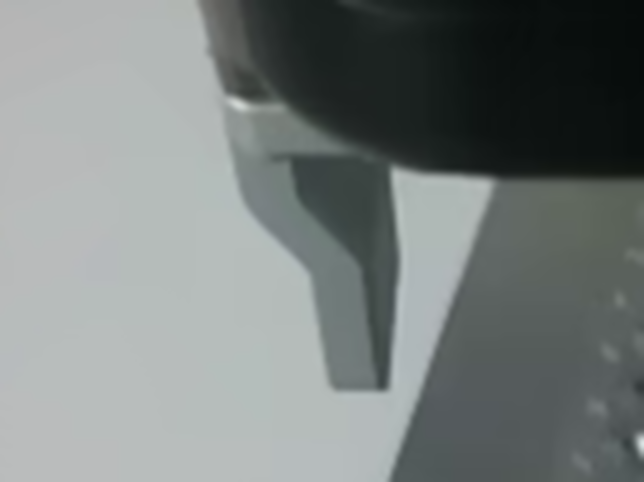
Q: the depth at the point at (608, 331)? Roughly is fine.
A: 0.42 m
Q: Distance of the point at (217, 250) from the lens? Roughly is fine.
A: 0.45 m
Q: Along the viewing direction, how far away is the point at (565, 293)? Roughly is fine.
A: 0.43 m
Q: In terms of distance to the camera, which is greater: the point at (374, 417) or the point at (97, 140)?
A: The point at (97, 140)
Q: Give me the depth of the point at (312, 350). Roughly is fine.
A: 0.42 m
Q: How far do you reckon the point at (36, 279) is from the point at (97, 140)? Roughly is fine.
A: 0.06 m
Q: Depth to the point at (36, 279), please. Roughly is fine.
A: 0.44 m
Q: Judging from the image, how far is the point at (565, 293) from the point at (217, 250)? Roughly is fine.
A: 0.11 m
